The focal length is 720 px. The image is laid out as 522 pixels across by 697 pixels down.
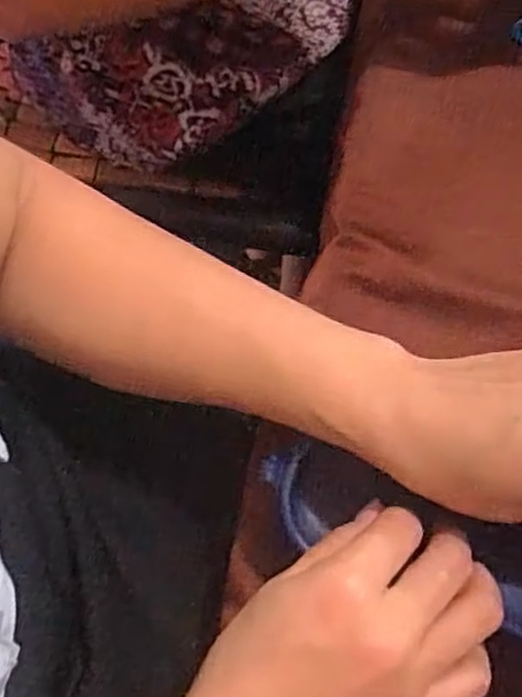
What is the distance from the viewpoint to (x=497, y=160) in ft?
1.43

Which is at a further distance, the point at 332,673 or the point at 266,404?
the point at 266,404

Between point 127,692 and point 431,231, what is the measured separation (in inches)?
11.60

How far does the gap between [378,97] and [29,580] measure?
34.4 cm

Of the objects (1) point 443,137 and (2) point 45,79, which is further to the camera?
(2) point 45,79

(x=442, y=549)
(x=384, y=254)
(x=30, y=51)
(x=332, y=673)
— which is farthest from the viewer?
(x=30, y=51)

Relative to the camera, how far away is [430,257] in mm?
411

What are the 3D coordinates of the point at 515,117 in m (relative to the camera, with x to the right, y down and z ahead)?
(0.163, -0.147, 0.445)

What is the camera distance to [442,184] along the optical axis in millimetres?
427

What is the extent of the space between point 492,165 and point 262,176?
0.728 ft

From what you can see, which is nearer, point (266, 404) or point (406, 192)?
point (266, 404)

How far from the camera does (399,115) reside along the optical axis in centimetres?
44.8

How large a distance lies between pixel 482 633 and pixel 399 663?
0.04 metres

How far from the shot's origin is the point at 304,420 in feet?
1.04

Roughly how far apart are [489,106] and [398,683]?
1.127 ft

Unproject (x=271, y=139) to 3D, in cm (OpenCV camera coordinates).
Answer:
(0.9, -16.5, 56.2)

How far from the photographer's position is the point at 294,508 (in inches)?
13.59

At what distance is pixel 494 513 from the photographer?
0.972 feet

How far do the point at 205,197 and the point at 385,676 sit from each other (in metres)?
0.46

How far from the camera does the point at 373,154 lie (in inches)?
17.49

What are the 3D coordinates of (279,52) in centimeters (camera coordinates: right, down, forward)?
(1.5, -23.2, 55.5)

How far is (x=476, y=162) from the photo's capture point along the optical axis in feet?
1.43

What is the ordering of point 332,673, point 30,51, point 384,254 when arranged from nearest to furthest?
1. point 332,673
2. point 384,254
3. point 30,51
